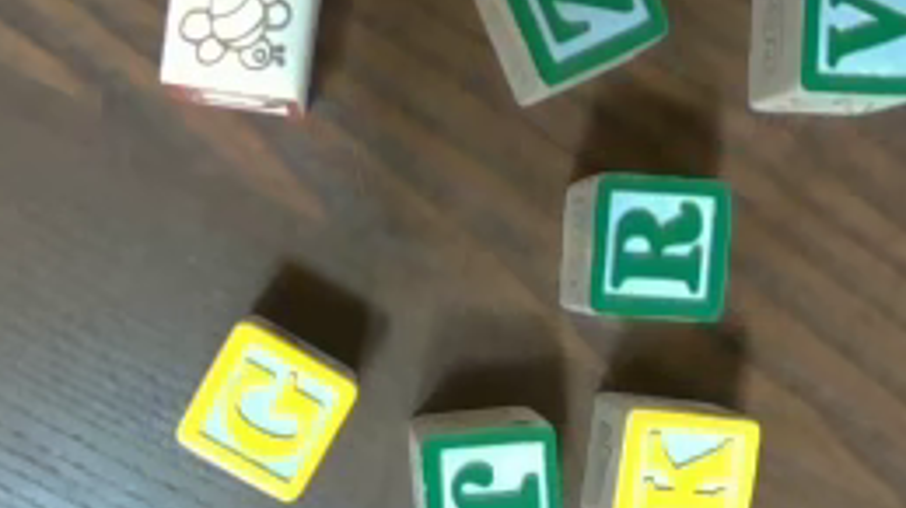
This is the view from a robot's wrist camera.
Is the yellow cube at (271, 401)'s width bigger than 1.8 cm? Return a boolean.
true
